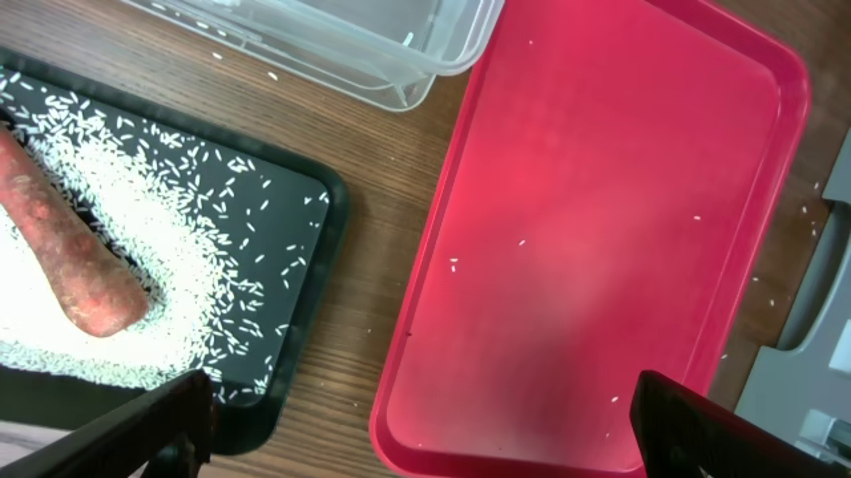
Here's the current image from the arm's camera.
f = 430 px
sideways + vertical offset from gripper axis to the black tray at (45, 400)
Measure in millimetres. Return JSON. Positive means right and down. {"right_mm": -223, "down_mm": 123}
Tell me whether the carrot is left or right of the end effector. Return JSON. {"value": "left"}
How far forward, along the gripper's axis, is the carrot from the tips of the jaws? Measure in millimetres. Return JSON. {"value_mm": 122}
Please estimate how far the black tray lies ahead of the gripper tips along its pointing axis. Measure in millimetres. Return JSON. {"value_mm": 113}
